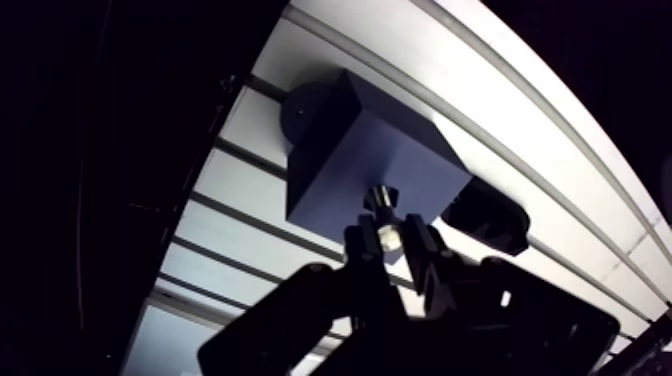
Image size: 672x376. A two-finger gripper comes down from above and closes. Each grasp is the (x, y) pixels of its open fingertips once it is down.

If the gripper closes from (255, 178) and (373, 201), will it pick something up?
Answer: Yes

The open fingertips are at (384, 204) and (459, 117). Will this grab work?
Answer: Yes

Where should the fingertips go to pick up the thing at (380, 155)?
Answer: [[381, 194], [442, 116]]

